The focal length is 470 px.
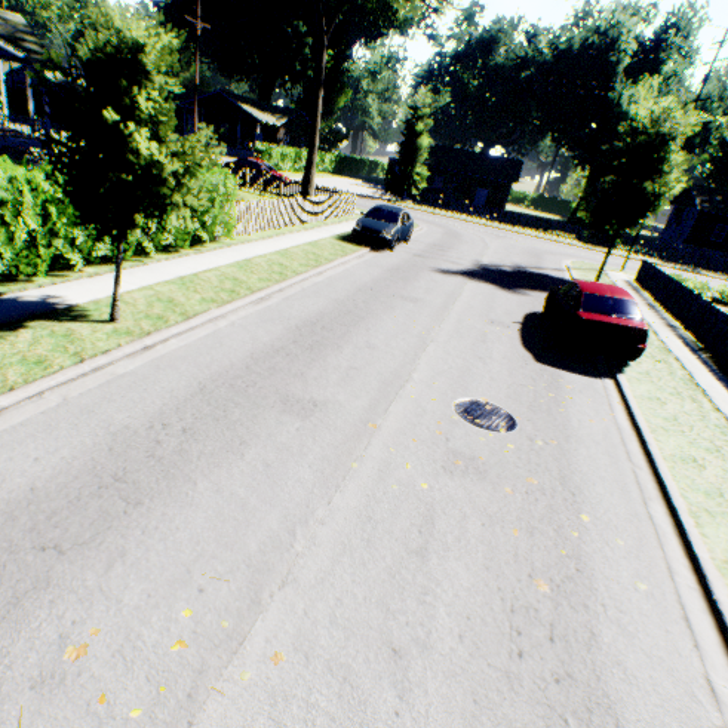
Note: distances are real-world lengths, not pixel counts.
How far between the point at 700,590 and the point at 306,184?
26755 mm

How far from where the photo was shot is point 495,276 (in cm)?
2072

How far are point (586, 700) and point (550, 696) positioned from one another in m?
0.32

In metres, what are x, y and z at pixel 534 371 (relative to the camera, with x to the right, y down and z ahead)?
(3.91, 0.19, 11.08)

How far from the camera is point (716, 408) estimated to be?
1088cm

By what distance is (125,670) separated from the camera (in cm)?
343

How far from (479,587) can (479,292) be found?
13.7 meters

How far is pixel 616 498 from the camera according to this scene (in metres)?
6.93

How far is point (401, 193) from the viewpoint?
44130 millimetres

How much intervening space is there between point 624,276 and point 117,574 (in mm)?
29608

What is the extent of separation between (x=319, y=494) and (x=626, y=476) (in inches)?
199

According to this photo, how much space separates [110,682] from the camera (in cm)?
333

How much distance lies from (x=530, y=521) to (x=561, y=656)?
1.88m

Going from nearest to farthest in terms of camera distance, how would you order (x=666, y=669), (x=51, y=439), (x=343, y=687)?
(x=343, y=687), (x=666, y=669), (x=51, y=439)

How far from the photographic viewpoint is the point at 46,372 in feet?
22.3

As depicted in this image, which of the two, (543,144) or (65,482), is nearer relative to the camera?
(65,482)

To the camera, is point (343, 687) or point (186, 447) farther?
point (186, 447)

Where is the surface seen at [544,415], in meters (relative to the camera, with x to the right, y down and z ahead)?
(3.39, 0.99, 9.00)

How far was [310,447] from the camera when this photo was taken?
259 inches

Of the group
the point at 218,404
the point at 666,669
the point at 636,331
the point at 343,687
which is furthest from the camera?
the point at 636,331

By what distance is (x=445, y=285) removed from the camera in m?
17.4

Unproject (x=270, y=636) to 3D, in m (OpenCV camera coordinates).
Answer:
(-0.80, 2.33, 3.91)

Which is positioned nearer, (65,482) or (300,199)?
(65,482)
